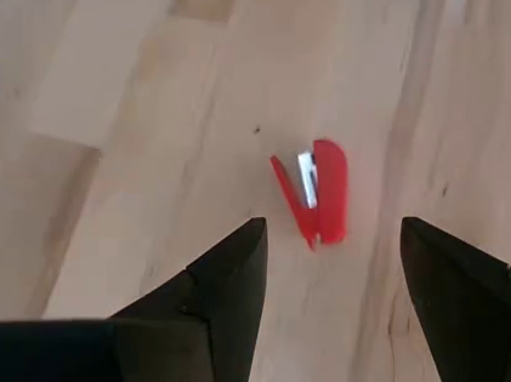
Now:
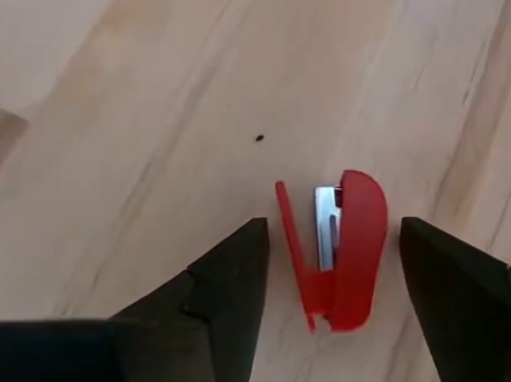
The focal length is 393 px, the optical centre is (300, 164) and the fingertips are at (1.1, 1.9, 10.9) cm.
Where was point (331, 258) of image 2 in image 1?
[315, 198]
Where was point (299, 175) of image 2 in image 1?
[286, 149]
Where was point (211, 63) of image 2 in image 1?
[214, 85]
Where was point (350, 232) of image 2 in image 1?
[323, 180]
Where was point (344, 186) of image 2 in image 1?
[315, 151]
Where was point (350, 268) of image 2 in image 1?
[327, 204]
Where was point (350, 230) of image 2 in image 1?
[324, 179]
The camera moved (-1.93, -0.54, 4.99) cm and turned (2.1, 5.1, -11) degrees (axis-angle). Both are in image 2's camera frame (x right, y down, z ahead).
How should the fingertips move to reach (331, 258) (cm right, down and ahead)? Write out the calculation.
In image 1: (315, 198)
Lens distortion: small
With the camera's turn undone = (315, 198) rotated by (-2.1, -5.1, 11) degrees = (272, 211)
Disparity in x = 272 - 331 = -59 px
Pixels from centre = 272 - 300 = -28 px
Depth = (focal length * move right - pixels from centre * move ahead) / disparity = (393 * (-1.93) - (-28) * 4.99) / (-59) = (-758.49 - (-139.72)) / (-59) = -618.77 / (-59) = 10.5 cm
Right of the camera = (x - centre x) * depth / focal length = (331 - 300) * 10.5 / 393 = 0.8 cm
Down from the camera = (y - centre y) * depth / focal length = (258 - 164) * 10.5 / 393 = 2.5 cm
From the fingertips = (right, down, depth) - fingertips = (0.8, 2.5, 10.5) - (1.1, 1.9, 10.9) = (-0.3, 0.6, -0.4) cm
Between the fingers? yes
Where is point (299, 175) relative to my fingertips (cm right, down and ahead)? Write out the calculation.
In image 1: (286, 149)
Lens distortion: small
With the camera's turn undone = (286, 149) rotated by (-2.1, -5.1, 11) degrees = (253, 158)
Disparity in x = 253 - 299 = -46 px
Pixels from centre = 253 - 300 = -47 px
Depth = (focal length * move right - pixels from centre * move ahead) / disparity = (393 * (-1.93) - (-47) * 4.99) / (-46) = (-758.49 - (-234.53)) / (-46) = -523.96 / (-46) = 11.4 cm
Right of the camera = (x - centre x) * depth / focal length = (299 - 300) * 11.4 / 393 = 0.0 cm
Down from the camera = (y - centre y) * depth / focal length = (175 - 164) * 11.4 / 393 = 0.3 cm
From the fingertips = (right, down, depth) - fingertips = (0.0, 0.3, 11.4) - (1.1, 1.9, 10.9) = (-1.1, -1.6, 0.5) cm
Between the fingers? maybe
